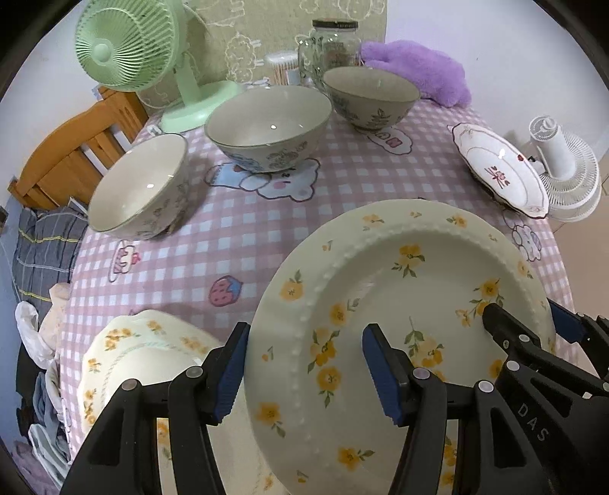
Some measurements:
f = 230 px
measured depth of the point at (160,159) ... 20cm.
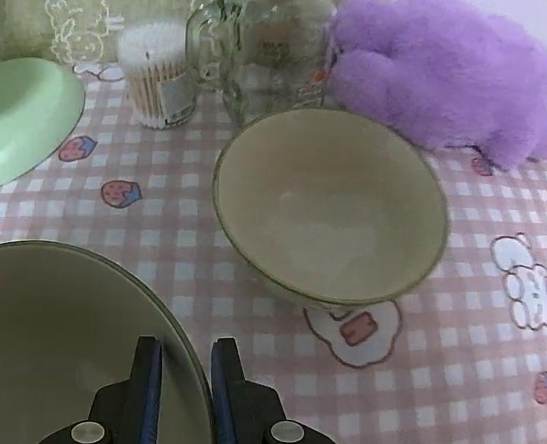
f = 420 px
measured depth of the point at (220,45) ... 27cm.
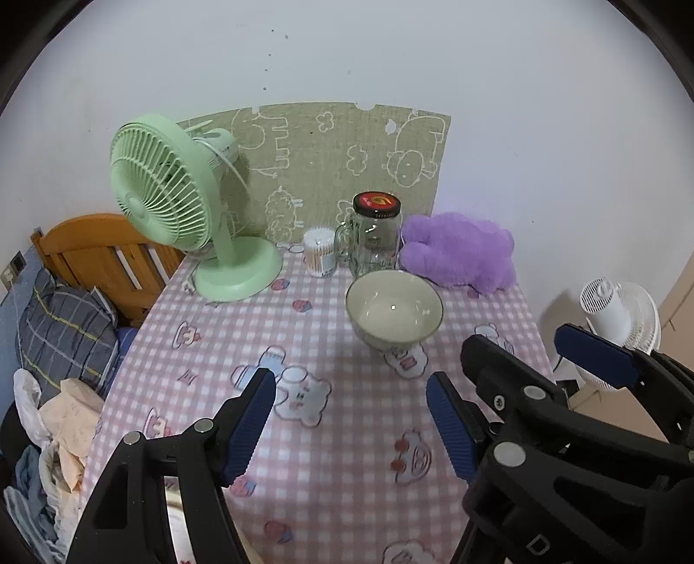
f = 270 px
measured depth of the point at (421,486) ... 24cm.
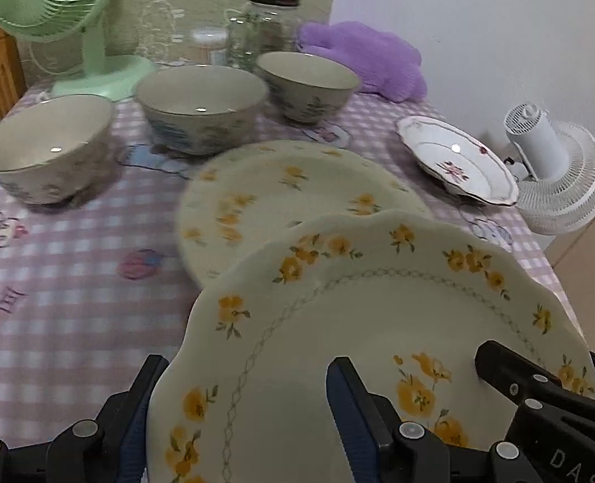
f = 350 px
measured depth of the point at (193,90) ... 33cm.
